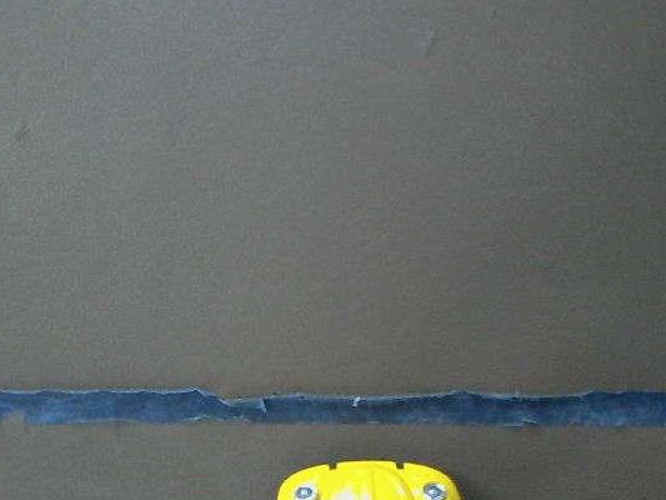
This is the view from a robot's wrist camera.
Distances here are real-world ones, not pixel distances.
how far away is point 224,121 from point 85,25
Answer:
about 5.3 centimetres
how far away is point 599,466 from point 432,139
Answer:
about 10.2 centimetres
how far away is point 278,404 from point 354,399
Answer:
about 2.1 centimetres
